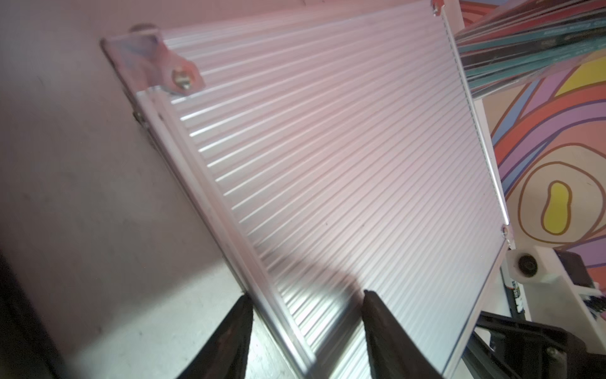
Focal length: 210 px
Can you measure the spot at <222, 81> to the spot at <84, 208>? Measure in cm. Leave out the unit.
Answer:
8.8
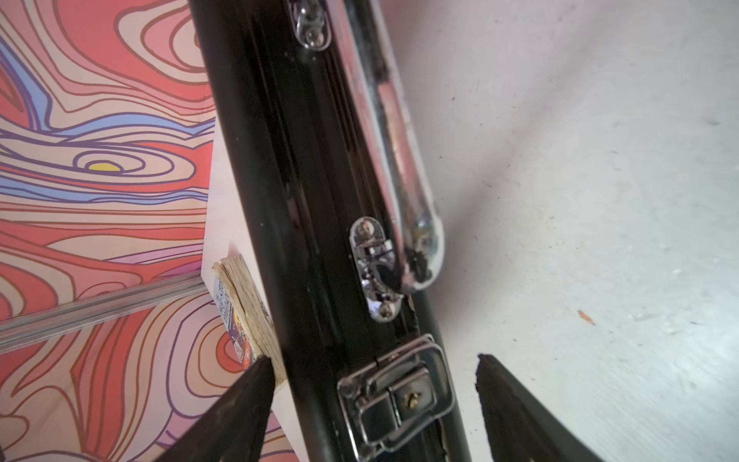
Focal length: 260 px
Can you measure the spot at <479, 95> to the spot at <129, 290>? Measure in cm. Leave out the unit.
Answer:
68.8
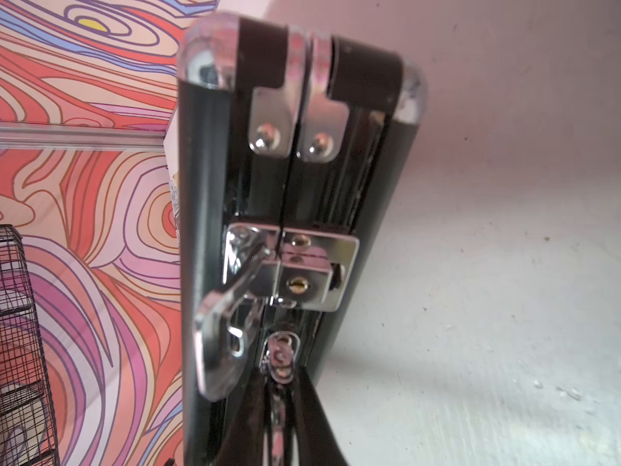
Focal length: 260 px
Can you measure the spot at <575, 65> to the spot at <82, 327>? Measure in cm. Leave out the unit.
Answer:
70.3
